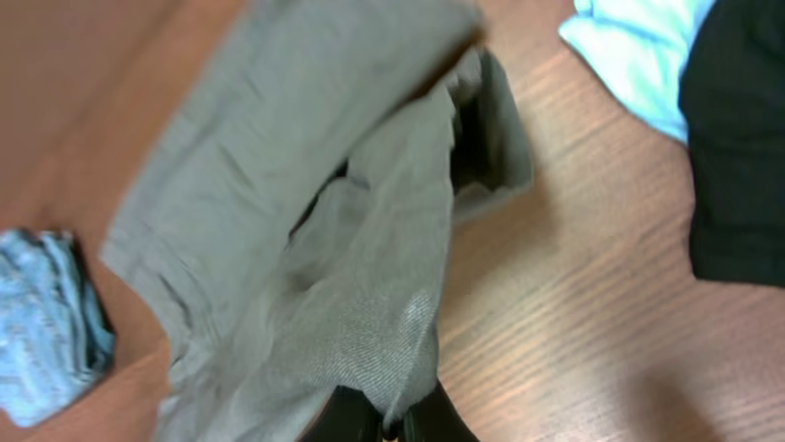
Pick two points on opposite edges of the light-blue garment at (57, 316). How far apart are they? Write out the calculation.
True span ≈ 26.4 cm
Opposite edges: (57, 235), (57, 411)
Span in the image = 411 - 235 = 176 px
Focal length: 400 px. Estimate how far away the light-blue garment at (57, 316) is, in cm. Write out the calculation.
Depth = focal length · true span / span in the image = 400 · 26.4 / 176 = 60.0 cm
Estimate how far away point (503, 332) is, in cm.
37.1
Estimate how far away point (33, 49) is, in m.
0.480
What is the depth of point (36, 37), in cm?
47.0
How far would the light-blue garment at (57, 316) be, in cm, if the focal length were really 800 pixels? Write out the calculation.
Depth = focal length · true span / span in the image = 800 · 26.4 / 176 = 120.0 cm
